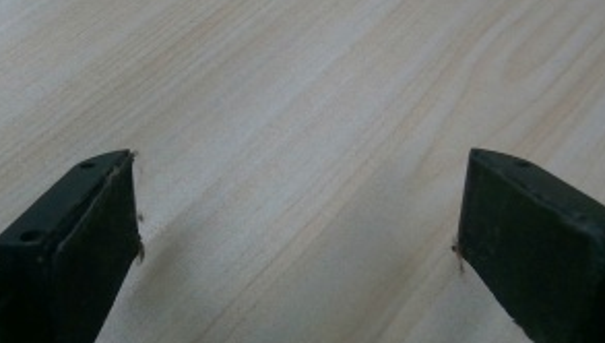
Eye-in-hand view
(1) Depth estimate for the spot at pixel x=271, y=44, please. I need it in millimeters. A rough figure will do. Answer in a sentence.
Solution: I'd estimate 142 mm.
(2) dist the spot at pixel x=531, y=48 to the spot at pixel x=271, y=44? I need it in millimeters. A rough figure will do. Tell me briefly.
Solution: 86 mm
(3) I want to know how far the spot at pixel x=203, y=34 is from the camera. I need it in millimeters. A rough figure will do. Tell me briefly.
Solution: 141 mm or so.
